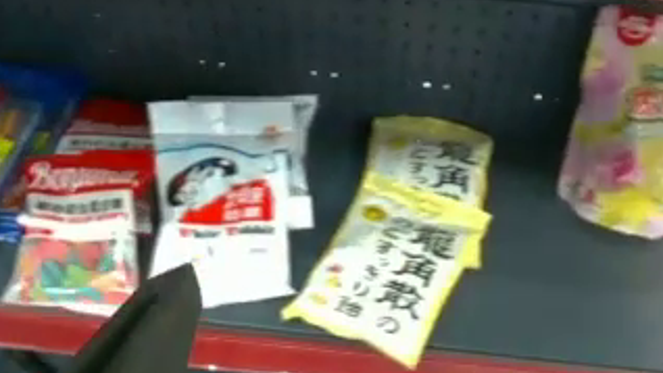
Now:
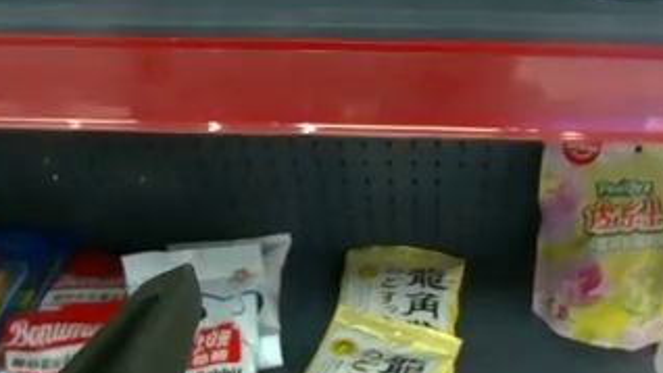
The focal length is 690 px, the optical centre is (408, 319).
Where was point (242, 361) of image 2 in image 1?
[274, 220]
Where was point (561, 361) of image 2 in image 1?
[584, 243]
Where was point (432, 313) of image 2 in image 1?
[461, 187]
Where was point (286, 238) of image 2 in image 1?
[313, 100]
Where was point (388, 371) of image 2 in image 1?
[419, 241]
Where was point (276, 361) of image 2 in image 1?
[307, 223]
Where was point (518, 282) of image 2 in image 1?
[544, 161]
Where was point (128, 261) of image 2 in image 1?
[152, 109]
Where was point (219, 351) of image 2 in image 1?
[252, 207]
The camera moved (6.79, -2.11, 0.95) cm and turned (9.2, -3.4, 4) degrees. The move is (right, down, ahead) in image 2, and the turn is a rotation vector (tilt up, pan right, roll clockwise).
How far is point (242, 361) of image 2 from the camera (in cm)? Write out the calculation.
Same point in image 1: (274, 220)
Lens distortion: small
With the camera's turn undone = (274, 220) rotated by (-9.2, 3.4, -4) degrees = (315, 340)
Shift in x = 315 - 242 = 73 px
Pixels from centre = 315 - 408 = -93 px
Depth = (focal length × move right - pixels from centre × move ahead) / shift = (690 × 6.79 - (-93) × 0.95) / 73 = (4685.1 - (-88.35)) / 73 = 4773.45 / 73 = 65.4 cm
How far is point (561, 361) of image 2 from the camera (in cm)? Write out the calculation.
Same point in image 1: (584, 243)
Lens distortion: small
With the camera's turn undone = (584, 243) rotated by (-9.2, 3.4, -4) degrees = (625, 340)
Shift in x = 625 - 561 = 64 px
Pixels from centre = 625 - 408 = 217 px
Depth = (focal length × move right - pixels from centre × move ahead) / shift = (690 × 6.79 - 217 × 0.95) / 64 = (4685.1 - 206.15) / 64 = 4478.95 / 64 = 70.0 cm
